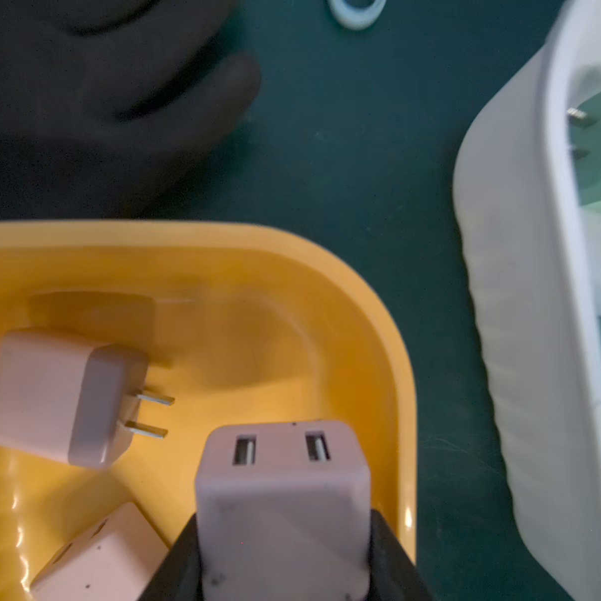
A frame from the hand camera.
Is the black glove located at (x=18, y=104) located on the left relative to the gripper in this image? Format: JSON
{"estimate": true}
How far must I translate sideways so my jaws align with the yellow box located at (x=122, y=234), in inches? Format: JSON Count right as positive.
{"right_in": -1.6}
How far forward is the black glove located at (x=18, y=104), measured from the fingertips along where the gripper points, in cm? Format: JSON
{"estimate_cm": 6.4}
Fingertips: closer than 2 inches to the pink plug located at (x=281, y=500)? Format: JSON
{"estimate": true}
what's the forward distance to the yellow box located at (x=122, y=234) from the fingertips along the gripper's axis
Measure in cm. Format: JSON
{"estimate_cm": 2.4}
